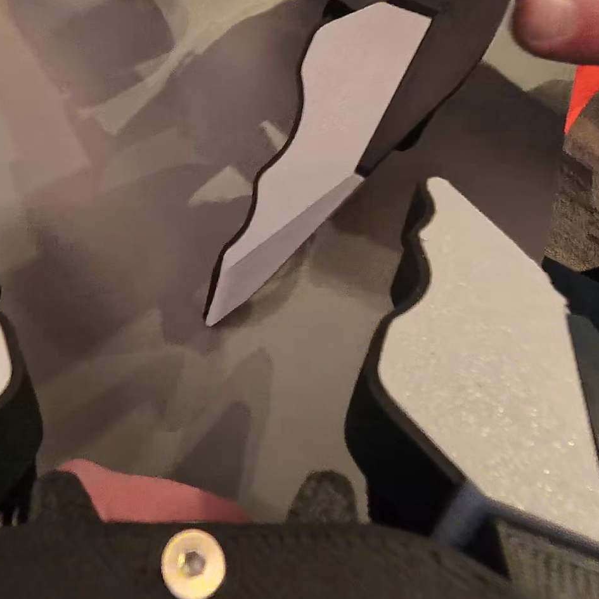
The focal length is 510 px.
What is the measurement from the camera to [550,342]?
3.49 inches

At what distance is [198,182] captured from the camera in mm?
171

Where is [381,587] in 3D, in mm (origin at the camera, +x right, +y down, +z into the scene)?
(6, 26, 55)

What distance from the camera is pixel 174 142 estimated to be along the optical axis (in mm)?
169

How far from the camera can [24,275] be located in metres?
0.137

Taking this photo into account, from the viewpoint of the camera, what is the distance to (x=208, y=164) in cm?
17.4

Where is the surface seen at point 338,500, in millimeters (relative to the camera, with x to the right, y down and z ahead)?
(3, 21, 64)

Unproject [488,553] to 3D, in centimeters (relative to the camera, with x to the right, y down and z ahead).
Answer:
(1.9, 2.6, 6.7)

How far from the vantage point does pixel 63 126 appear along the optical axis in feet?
0.493

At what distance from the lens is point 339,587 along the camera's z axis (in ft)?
0.179

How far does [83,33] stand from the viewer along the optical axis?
0.524ft

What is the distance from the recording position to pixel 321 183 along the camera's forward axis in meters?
0.134
